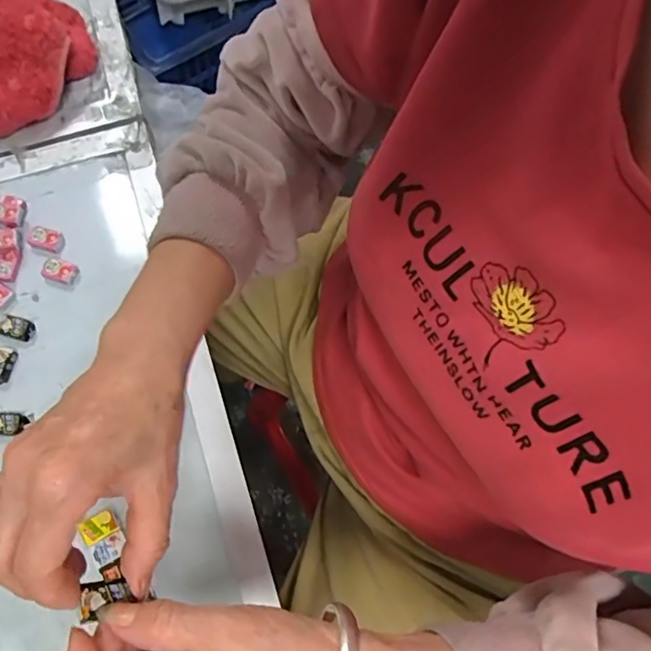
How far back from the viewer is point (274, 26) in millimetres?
320

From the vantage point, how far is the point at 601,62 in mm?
190

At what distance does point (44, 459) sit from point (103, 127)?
1.223 feet

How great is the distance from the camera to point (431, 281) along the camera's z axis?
270 millimetres

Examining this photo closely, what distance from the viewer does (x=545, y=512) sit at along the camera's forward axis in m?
0.254

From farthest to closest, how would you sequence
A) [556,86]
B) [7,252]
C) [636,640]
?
[7,252] > [636,640] > [556,86]

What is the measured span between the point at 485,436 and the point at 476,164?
0.397ft

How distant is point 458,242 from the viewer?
10.11 inches

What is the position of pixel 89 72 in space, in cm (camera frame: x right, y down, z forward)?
(-21.7, -23.0, 50.7)

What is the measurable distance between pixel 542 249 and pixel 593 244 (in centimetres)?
2.0

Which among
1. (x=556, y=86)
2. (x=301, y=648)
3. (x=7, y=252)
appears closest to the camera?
(x=556, y=86)

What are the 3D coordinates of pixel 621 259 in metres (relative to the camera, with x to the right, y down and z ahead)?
(0.097, -0.021, 0.202)

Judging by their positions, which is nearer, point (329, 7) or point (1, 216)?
point (329, 7)

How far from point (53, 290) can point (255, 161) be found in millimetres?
229

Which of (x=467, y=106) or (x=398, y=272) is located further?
(x=398, y=272)

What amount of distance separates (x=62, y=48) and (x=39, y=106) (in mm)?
52

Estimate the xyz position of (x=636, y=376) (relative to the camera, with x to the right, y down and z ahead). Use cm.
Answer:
(10.7, 1.9, 21.0)

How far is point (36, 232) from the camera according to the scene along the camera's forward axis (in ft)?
1.448

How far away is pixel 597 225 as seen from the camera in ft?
0.672

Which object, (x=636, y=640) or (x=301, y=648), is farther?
(x=636, y=640)

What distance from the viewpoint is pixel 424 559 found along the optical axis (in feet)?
1.425

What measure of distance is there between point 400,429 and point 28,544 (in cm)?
22.8

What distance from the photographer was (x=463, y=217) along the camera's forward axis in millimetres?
251
